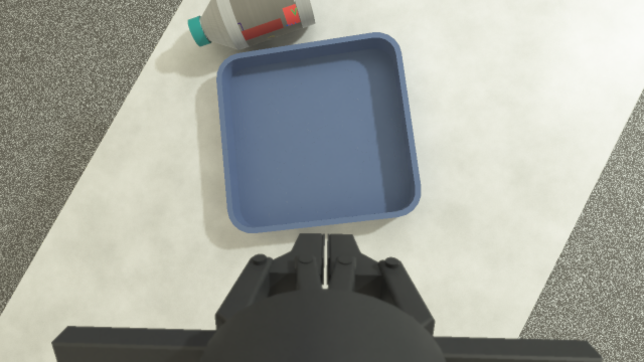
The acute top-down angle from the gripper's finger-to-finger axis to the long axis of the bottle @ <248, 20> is 18 degrees.
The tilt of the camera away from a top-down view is 8 degrees.
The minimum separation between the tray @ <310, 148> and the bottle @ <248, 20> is 0.006 m.
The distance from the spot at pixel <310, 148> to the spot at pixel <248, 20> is 0.149 m.
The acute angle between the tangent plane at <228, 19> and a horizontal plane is 32 degrees.
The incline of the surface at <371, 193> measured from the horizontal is 0 degrees.
